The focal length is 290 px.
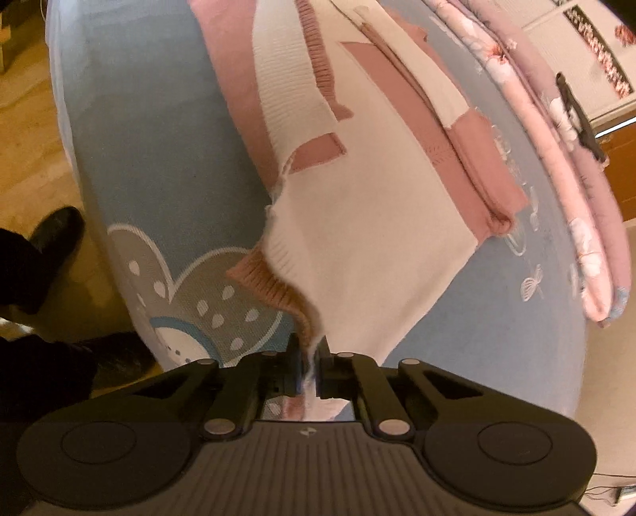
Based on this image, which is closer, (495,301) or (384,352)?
(384,352)

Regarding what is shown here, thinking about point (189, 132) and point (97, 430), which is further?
point (189, 132)

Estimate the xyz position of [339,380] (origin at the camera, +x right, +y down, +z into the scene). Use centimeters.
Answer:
(1.1, 3.6, 9.6)

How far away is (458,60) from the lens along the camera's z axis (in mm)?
496

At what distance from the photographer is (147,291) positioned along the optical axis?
0.15m

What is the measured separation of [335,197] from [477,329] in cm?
21.3

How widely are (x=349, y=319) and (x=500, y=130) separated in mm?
591

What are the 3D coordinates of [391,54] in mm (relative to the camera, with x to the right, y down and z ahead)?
(111, -290, 300)

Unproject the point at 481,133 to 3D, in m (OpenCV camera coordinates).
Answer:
(0.271, -0.220, 0.364)

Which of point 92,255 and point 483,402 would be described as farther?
point 92,255

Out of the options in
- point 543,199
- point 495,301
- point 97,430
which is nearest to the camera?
point 97,430

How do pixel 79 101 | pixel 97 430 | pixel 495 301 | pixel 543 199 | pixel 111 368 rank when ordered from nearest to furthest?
1. pixel 97 430
2. pixel 79 101
3. pixel 495 301
4. pixel 111 368
5. pixel 543 199

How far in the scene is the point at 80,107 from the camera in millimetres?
140

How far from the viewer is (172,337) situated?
0.15m

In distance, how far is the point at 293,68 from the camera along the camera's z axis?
0.15m

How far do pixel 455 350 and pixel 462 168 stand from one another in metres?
0.22

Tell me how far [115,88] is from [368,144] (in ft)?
0.72

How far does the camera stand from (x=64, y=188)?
0.48 meters

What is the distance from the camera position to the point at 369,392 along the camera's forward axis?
0.07 m

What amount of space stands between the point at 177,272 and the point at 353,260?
12.3cm

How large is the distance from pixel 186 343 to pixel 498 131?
65.9 centimetres

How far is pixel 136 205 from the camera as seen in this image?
0.15m

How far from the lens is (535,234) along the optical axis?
1.413 ft
